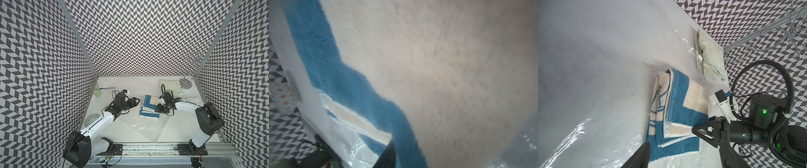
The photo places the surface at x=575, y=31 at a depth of 6.8 in.
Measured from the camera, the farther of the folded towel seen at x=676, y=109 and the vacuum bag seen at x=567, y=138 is the folded towel.
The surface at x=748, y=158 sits 24.0 in from the camera.
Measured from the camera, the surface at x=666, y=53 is 12.6 in away.
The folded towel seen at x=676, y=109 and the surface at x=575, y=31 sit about 9.6 in from each other.
